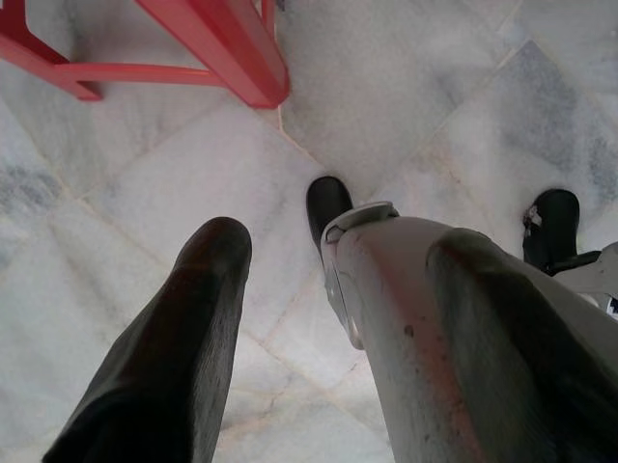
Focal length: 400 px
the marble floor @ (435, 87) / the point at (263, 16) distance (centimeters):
27.4
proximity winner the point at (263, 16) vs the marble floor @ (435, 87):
point at (263, 16)
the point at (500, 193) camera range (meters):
0.597
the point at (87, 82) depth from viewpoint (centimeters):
55.1
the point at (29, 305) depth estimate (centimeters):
65.4
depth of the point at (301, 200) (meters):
0.607
